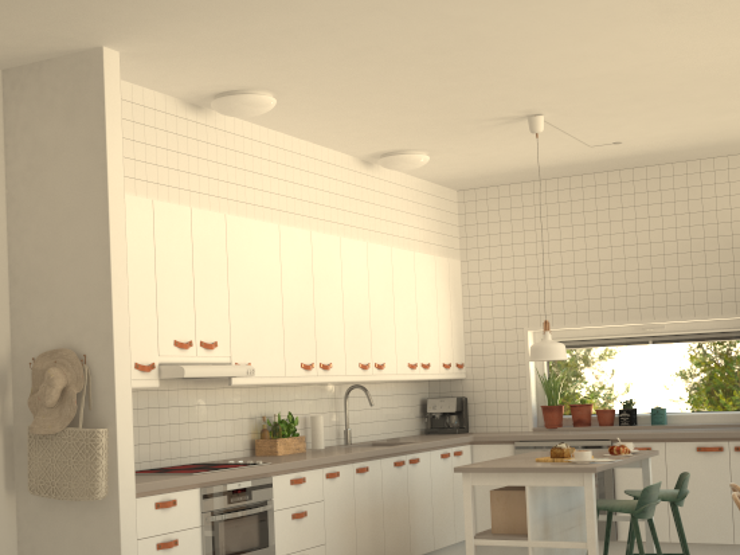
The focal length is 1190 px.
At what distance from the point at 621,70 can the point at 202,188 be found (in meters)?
2.27

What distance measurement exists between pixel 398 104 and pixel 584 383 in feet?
11.7

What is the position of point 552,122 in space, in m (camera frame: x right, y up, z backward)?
(1.11, 0.94, -7.52)

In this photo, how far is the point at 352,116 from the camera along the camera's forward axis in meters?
6.99

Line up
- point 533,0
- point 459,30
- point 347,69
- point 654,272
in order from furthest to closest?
point 654,272, point 347,69, point 459,30, point 533,0

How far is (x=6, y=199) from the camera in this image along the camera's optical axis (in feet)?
18.1

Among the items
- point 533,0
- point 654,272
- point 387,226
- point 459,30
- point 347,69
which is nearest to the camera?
point 533,0

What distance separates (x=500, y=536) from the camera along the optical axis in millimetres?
6580

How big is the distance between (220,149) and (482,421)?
3.93 metres

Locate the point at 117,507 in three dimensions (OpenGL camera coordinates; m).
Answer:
(-1.11, -1.01, -5.12)

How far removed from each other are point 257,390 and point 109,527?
7.75 feet

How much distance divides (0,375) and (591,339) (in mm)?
5371

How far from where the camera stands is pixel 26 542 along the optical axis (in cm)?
534

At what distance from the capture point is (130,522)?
204 inches

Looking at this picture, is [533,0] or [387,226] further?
[387,226]

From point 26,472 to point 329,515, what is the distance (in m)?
2.17

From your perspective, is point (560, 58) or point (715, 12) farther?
point (560, 58)

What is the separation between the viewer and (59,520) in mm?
5259

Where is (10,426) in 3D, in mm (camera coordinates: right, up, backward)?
(-1675, -692, -5395)

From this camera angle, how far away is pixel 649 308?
916 cm

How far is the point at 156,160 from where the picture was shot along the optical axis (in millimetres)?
6092

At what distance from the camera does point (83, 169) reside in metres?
5.32
